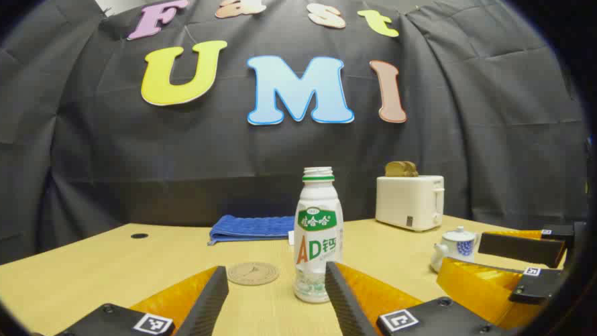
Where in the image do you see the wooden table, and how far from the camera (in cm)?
[109,265], 28.6 cm

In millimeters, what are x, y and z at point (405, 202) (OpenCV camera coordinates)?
(321, 112, 574)

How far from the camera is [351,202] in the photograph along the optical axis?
2.392 ft

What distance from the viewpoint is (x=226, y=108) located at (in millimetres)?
643

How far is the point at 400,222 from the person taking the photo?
59.0 cm

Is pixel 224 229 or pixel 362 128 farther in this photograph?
pixel 362 128

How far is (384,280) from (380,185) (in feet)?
1.39

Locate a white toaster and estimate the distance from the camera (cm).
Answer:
[410, 201], 55.4 cm

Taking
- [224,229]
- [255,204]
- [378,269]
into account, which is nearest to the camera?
[378,269]

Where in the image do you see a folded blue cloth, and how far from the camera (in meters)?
(251, 228), 0.582 meters

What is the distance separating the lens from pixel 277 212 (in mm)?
684

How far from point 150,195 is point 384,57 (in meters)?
1.13

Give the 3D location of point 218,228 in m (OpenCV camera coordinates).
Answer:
(-0.226, 0.197, 0.559)

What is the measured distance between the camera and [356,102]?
0.73m

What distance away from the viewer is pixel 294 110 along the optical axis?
0.67 meters

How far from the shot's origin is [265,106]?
2.161 ft

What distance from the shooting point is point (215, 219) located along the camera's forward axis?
657mm

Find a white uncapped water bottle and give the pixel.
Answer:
(317,235)

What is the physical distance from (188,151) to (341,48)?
73.5cm

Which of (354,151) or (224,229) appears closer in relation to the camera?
(224,229)

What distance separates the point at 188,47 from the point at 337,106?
62.2cm

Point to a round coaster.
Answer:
[252, 273]
